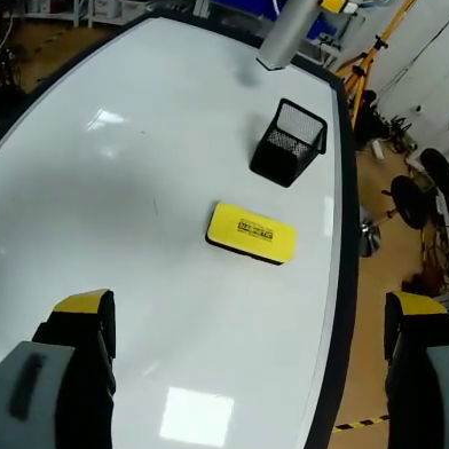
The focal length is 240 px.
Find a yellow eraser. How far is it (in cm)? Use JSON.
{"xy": [237, 230], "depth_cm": 28.6}
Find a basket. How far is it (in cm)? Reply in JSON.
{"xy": [293, 140], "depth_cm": 29.6}
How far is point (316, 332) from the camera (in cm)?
27.5
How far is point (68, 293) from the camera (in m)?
0.20
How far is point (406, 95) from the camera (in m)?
2.15
